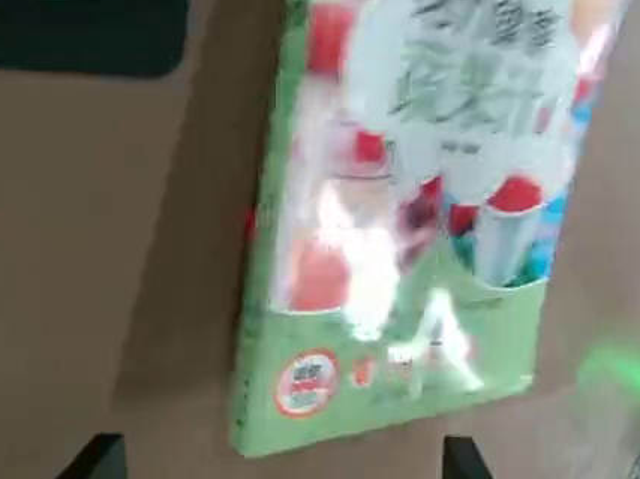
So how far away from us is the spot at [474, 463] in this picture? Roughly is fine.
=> Along the camera's viewing axis, the spot at [474, 463] is 12 cm out.
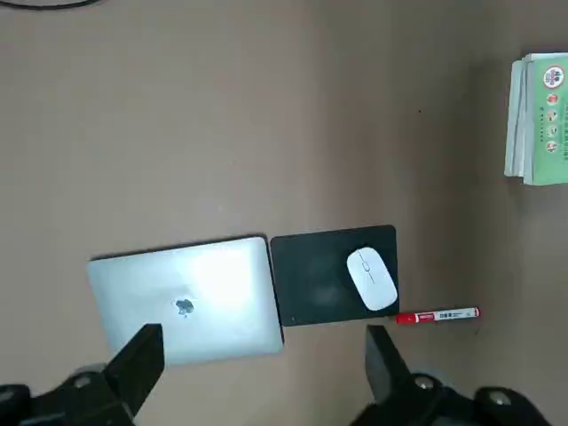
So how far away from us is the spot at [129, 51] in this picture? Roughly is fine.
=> Along the camera's viewing axis, the spot at [129, 51] is 52 cm out.
